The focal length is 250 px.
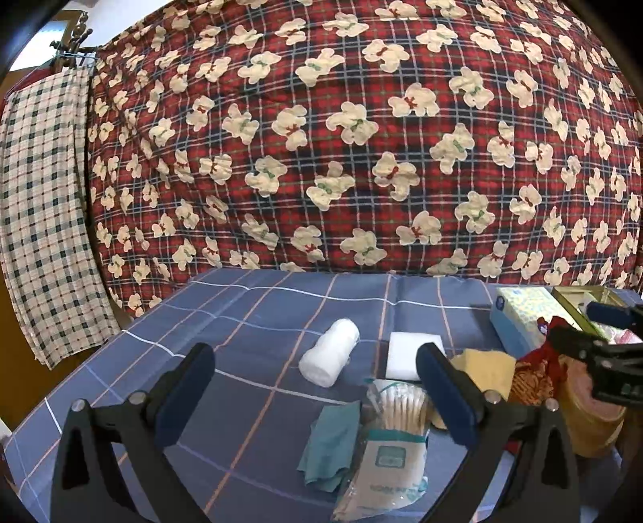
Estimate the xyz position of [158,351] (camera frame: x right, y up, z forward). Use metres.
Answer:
(-0.195, -0.095, 0.252)

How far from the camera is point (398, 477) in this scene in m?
0.096

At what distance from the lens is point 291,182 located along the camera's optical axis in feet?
1.234

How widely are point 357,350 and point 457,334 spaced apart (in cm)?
13.0

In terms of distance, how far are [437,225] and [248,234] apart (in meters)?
0.341

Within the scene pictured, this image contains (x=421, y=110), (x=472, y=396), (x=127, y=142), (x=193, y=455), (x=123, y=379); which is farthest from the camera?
(x=127, y=142)

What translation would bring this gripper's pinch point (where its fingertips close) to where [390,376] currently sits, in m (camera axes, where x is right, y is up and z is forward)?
(0.064, -0.050, 0.057)

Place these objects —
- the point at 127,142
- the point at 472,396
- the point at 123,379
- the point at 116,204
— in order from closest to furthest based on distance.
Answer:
the point at 472,396 → the point at 123,379 → the point at 127,142 → the point at 116,204

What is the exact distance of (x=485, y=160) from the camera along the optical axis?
281mm

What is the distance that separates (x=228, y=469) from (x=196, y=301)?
0.291 metres

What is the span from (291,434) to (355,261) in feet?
1.025

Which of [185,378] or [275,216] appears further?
[275,216]

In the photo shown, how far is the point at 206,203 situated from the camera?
1.463 feet

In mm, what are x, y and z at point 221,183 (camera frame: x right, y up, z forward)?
(-169, 166, 401)

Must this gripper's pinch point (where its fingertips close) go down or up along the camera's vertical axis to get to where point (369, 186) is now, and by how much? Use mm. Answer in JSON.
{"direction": "up", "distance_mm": 169}

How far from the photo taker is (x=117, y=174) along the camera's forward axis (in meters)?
0.478

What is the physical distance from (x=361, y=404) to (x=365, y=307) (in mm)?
181

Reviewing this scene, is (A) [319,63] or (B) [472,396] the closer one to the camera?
(B) [472,396]

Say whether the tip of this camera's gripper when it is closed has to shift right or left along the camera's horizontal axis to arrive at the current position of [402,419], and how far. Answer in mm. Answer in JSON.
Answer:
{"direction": "right", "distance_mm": 55}

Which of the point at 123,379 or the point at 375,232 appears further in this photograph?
the point at 375,232

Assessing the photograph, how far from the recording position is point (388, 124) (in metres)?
0.296

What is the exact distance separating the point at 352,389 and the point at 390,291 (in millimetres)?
202

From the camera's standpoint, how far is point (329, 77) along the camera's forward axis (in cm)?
28.3

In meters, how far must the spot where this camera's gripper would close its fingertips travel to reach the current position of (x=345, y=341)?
0.117

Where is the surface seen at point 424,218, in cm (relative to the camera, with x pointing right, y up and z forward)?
(17.2, 8.9, 35.0)

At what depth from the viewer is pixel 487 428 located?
4.9cm

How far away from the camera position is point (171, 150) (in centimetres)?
38.9
